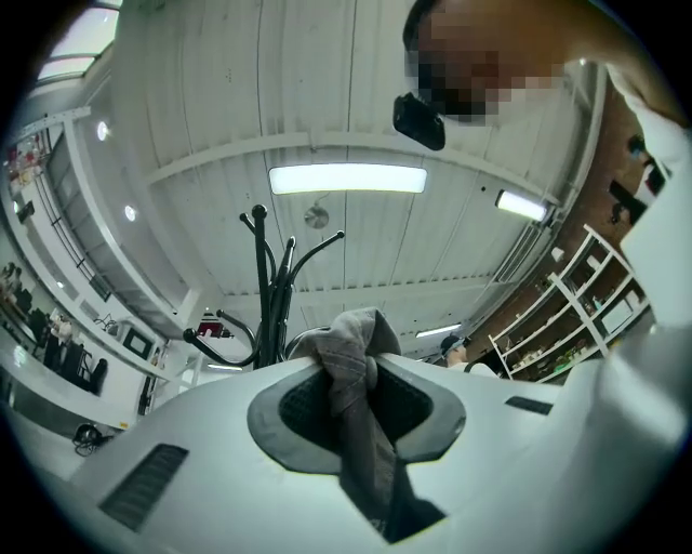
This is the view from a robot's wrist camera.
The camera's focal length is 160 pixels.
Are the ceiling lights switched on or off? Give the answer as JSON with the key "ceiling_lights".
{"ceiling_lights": "on"}

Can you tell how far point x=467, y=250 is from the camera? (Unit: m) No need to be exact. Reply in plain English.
Somewhere near 2.1 metres.

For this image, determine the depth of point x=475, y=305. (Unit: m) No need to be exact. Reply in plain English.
It's 3.4 metres away.

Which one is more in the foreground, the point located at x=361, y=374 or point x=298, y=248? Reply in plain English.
The point located at x=361, y=374, I think.

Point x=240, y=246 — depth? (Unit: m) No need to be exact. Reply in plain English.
Looks like 1.7 metres.

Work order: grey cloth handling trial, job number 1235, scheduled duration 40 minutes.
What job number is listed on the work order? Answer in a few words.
Job number 1235

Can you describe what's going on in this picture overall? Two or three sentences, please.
This is a wide fisheye view looking up from a white device inside a bright workshop-like room with a pale ribbed ceiling and long lights. A grey cloth is held at the front of the device, with a black coat stand behind it and shelves on the right. A person with a blurred-out face leans in at the top right.

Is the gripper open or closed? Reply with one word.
Closed

